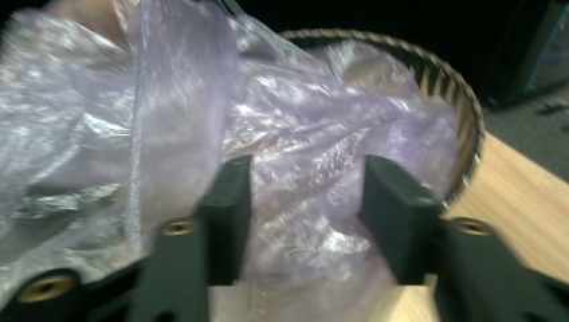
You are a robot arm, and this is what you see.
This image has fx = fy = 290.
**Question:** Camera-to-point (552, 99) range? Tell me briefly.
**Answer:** The estimated depth of point (552, 99) from the camera is 1.45 metres.

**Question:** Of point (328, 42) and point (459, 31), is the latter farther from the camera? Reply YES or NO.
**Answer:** YES.

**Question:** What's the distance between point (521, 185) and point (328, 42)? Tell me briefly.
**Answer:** From point (521, 185) to point (328, 42) it is 0.36 metres.

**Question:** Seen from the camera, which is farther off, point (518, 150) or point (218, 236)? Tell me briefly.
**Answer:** In this photo, of point (518, 150) and point (218, 236), the more distant one is point (518, 150).

